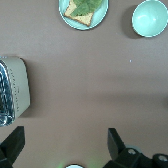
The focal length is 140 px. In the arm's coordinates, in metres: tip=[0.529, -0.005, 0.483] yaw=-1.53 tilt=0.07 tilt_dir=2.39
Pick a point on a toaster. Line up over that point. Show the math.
Toaster: pixel (17, 89)
Going straight down, the gripper lands at: (78, 80)
Error right in the image ≈ -0.231 m
Error up in the image ≈ -0.015 m
Image right, in the arm's axes = (cos(yaw), sin(yaw)) = (cos(-1.53), sin(-1.53)) = (0.041, -0.999)
Image up, in the arm's axes = (-sin(yaw), cos(yaw)) = (0.999, 0.041)
Move = error right × image right + error up × image up = -0.231 × (0.041, -0.999) + (-0.015) × (0.999, 0.041) = (-0.024, 0.230) m
Target = tip + move = (0.529, -0.005) + (-0.024, 0.230) = (0.505, 0.225) m
Length of the move = √((-0.024)² + 0.230²) = 0.231 m
Lined up before moving (within 0.02 m)? 0.231 ≥ 0.02, so no
